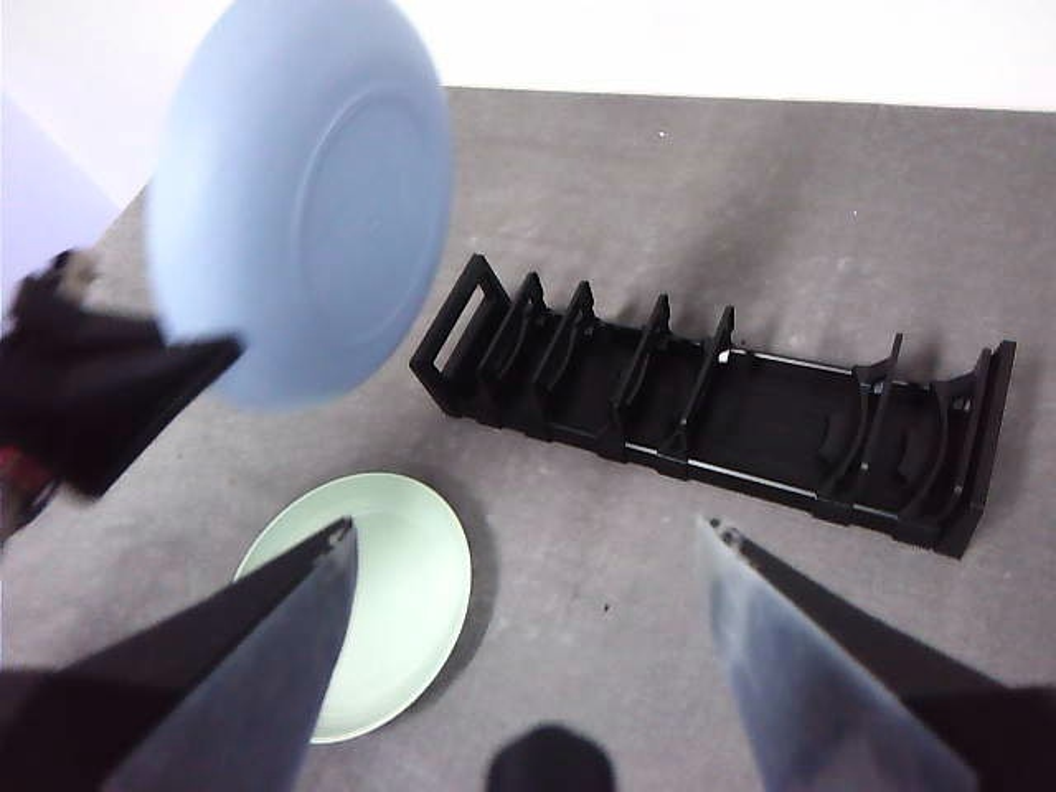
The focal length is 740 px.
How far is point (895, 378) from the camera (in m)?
0.530
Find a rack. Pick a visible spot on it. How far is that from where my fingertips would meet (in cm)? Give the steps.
Where the fingertips would meet: at (540, 537), depth ≈ 13.4 cm
Rack: at (710, 405), depth ≈ 57.5 cm
Forward = object depth - fingertip depth = 57.5 - 13.4 = 44.1 cm
Right of the fingertips ≈ 13.1 cm
Down from the fingertips ≈ -1.7 cm
Total distance = √(forward² + right² + down²) = √(44.1² + 13.1² + (-1.7)²) = 46.0 cm
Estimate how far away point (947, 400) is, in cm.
50.4
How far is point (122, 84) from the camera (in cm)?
117.4
